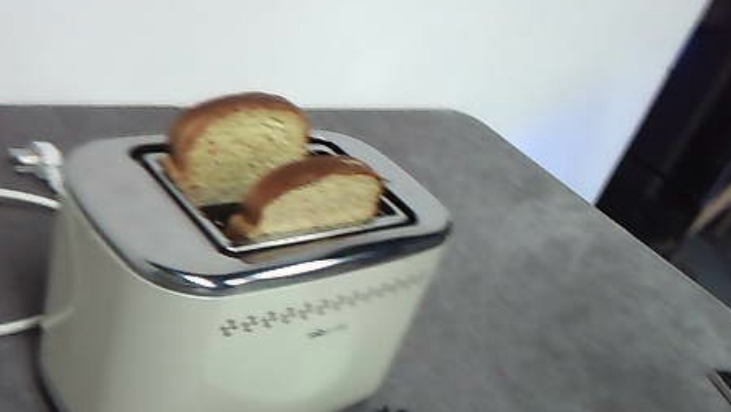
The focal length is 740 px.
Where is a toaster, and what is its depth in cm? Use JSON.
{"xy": [194, 342], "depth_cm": 40.8}
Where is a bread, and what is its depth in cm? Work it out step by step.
Location: (231, 139)
Endpoints: (175, 181), (291, 102)
Span in the image = √((291 - 175)² + (181 - 102)²) = 140 px
True span ≈ 9.3 cm
Distance = focal length · true span / span in the image = 740 · 9.3 / 140 = 49.2 cm
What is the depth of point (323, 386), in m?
0.528
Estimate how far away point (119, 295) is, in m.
0.400
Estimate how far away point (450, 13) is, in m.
1.129
